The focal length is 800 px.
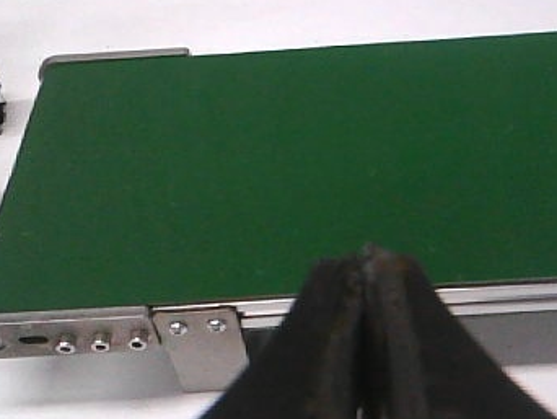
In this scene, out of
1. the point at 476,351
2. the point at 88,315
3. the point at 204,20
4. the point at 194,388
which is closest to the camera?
the point at 476,351

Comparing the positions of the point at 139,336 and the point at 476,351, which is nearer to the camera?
the point at 476,351

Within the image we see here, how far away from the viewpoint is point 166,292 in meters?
0.336

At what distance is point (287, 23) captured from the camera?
1.752ft

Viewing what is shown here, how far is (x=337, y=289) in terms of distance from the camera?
0.104 m

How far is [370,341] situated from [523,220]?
247 mm

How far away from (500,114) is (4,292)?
232mm

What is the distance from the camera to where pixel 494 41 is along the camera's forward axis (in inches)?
15.87

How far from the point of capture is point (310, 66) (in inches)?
16.03

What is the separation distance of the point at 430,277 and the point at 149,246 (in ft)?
0.395

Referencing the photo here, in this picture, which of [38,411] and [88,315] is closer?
[88,315]

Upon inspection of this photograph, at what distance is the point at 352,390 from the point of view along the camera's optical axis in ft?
0.295

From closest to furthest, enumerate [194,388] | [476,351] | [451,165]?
[476,351] < [451,165] < [194,388]

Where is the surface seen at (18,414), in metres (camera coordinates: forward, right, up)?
(0.389, -0.116, -0.091)

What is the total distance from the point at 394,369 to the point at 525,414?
0.053 ft

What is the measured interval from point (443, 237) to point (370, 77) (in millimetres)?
103

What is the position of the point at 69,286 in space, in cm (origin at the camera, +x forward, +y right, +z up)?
(34.5, -8.5, -3.1)

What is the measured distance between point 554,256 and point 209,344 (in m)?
0.148

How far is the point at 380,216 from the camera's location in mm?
346

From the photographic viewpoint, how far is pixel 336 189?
1.173ft

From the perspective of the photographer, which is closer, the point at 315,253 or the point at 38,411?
the point at 315,253

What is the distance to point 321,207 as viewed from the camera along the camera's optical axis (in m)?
0.353

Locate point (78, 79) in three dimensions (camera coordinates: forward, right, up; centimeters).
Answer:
(42.0, -10.2, 6.8)
